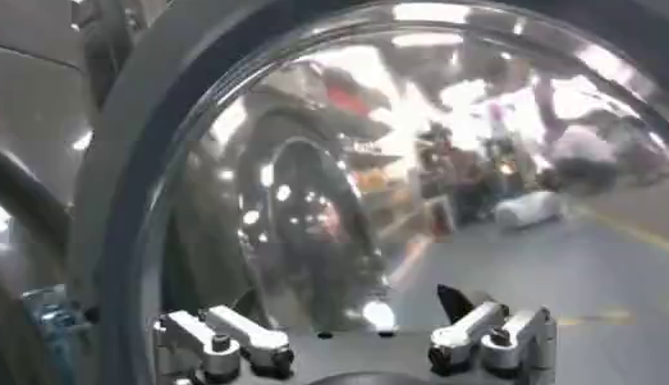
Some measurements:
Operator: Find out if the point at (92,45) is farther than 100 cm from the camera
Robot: No.
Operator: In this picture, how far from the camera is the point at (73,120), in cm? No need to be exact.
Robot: 44 cm.
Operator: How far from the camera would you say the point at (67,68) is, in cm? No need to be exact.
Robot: 46 cm.
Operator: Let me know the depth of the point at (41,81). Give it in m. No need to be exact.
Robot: 0.42 m.
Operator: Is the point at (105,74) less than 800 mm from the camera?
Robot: Yes.
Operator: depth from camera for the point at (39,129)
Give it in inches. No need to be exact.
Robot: 16 in.
